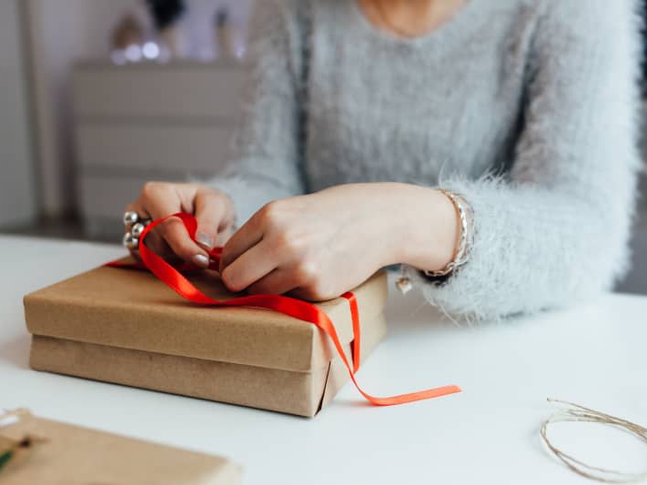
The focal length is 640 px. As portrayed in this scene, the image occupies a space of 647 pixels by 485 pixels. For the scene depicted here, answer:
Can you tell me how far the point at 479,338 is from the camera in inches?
21.9

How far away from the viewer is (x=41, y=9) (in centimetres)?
345

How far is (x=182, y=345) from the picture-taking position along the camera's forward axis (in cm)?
42

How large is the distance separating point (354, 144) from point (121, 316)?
1.70 ft

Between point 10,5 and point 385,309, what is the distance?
348 centimetres

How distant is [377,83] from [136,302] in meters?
0.55

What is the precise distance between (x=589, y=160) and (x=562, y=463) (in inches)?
16.1

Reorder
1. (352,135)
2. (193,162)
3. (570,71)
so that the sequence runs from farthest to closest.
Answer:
1. (193,162)
2. (352,135)
3. (570,71)

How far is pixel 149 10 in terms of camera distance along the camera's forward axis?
11.2ft

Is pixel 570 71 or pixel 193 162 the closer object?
pixel 570 71

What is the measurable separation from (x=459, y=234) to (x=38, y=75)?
357 cm

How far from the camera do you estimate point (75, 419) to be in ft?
1.32

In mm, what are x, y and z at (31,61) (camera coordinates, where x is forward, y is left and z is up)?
(3545, 1613, 1000)

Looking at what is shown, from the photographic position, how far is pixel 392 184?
0.51 meters

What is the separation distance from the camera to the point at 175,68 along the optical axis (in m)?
3.14

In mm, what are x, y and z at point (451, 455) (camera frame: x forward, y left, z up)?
(361, -72, -120)

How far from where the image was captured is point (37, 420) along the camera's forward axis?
30cm

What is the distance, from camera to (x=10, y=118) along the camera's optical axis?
3.46 m

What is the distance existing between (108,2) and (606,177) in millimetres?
3602

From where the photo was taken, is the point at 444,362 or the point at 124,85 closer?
the point at 444,362

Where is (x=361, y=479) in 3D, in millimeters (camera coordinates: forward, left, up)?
(336, -20, -124)

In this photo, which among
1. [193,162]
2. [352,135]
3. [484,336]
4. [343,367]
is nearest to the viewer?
[343,367]

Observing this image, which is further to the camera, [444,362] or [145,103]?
[145,103]
